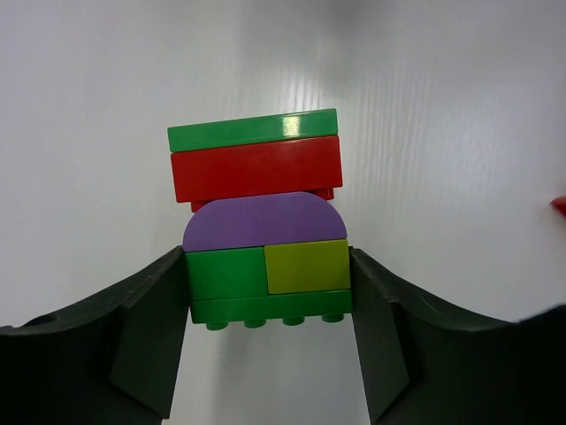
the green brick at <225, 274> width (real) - 0.02 m
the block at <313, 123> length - 0.06 m
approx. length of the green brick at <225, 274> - 0.03 m
